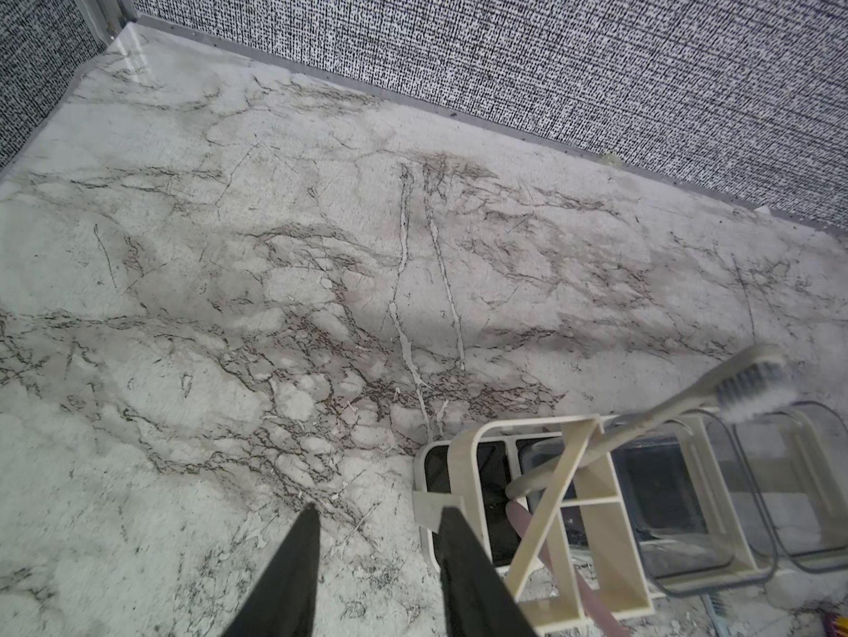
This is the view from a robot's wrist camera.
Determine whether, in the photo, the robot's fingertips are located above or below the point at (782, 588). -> Above
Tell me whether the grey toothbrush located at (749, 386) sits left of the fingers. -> No
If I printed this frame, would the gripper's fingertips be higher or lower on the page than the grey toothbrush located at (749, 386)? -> Lower
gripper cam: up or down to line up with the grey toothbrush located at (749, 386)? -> Up
